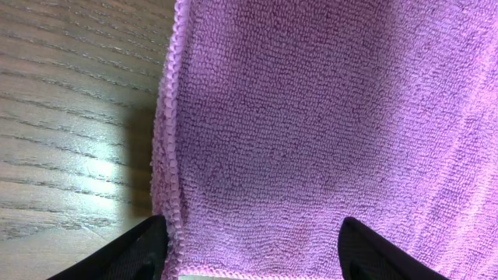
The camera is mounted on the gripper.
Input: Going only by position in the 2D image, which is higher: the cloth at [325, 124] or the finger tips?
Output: the cloth at [325, 124]
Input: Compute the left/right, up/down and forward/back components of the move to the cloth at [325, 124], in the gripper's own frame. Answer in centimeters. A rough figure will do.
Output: right: 3 cm, then up: 3 cm, then forward: 3 cm
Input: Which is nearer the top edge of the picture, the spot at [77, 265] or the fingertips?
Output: the fingertips
